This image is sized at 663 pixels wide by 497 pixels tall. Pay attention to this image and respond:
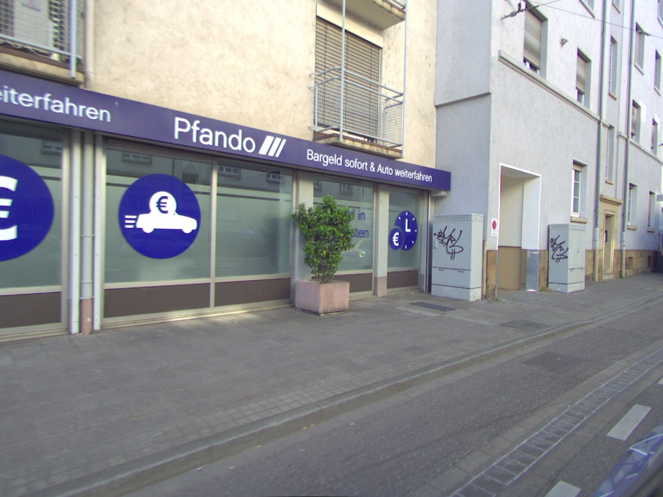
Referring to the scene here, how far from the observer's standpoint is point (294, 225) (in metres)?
7.51

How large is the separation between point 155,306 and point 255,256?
188cm

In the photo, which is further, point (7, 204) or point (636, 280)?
point (636, 280)

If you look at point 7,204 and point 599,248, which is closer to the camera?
point 7,204

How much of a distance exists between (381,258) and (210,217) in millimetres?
4154

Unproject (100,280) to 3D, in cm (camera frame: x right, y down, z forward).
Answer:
(-307, 41, 534)

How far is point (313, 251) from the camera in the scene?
759 cm

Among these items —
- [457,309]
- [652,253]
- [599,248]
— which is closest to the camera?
[457,309]

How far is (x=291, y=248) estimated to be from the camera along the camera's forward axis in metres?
7.52

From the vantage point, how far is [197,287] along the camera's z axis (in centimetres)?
625

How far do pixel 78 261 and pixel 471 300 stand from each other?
290 inches

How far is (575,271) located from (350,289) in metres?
7.78

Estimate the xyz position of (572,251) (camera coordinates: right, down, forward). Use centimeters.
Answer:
(656, 7, 1153)

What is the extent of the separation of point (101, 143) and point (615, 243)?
17.8 m

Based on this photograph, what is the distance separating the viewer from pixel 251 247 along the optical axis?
22.8 ft

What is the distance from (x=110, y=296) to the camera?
5.41 meters

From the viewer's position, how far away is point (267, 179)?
319 inches

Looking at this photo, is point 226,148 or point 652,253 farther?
point 652,253

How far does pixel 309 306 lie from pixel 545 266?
25.8 feet

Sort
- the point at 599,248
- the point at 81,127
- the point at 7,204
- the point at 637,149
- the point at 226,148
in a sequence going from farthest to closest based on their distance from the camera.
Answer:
the point at 637,149 → the point at 599,248 → the point at 226,148 → the point at 81,127 → the point at 7,204

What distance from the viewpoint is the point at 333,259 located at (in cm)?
703

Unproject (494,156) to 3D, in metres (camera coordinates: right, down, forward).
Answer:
(3.72, -2.02, 9.55)

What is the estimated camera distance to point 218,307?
6501 mm
